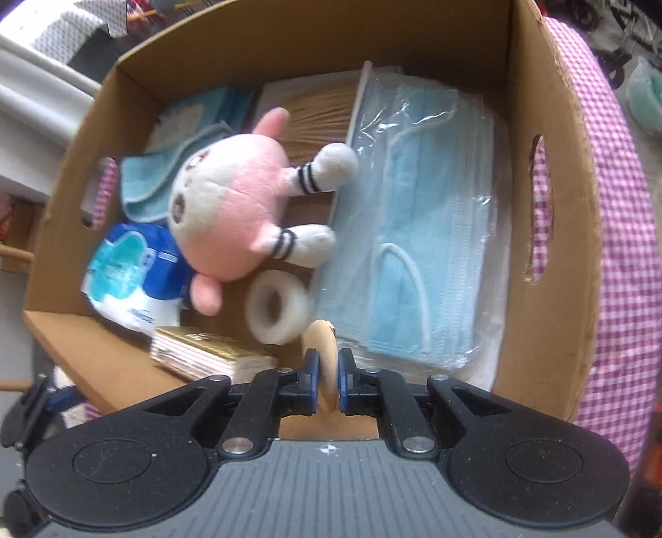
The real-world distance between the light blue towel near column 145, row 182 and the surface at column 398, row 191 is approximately 9.3 inches.
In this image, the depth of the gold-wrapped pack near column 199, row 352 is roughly 6.6 inches.
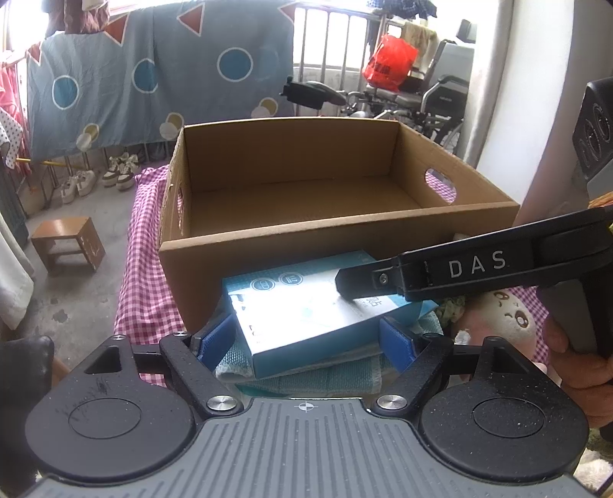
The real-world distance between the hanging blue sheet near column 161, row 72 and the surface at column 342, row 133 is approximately 55.1 inches.
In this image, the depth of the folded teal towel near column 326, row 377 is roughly 5.7 inches.
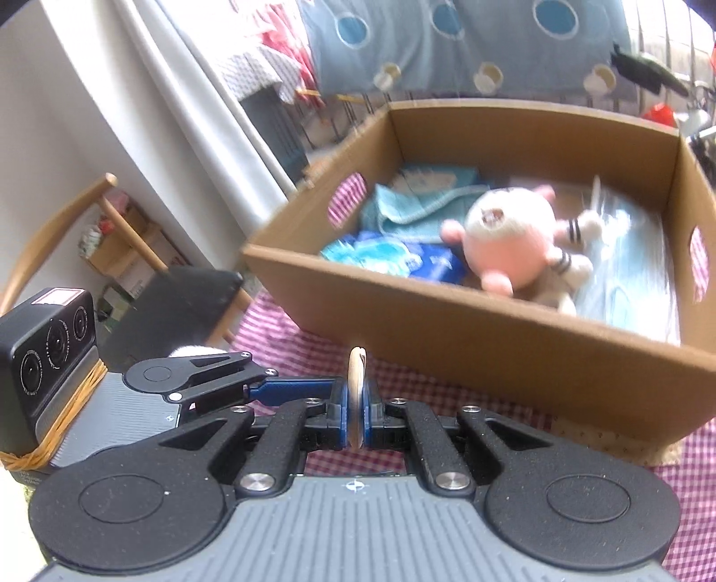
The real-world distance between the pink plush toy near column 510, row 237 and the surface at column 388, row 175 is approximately 8.9 inches.
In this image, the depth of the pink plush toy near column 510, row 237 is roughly 9.4 inches.
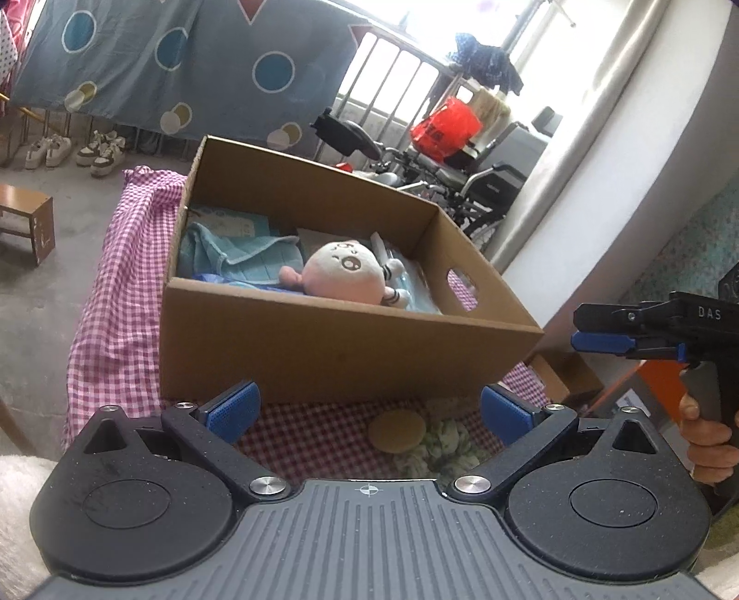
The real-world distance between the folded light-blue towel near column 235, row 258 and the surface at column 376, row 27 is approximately 64.1 inches.
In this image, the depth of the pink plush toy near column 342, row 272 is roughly 13.0 inches.
